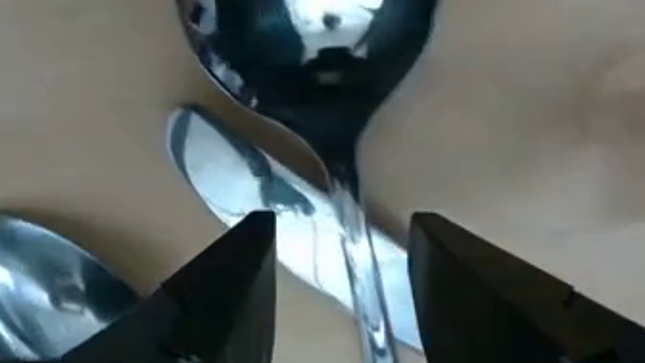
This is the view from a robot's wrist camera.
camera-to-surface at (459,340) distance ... 82mm
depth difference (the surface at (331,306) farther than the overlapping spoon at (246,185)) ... 27mm
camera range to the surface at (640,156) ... 132mm
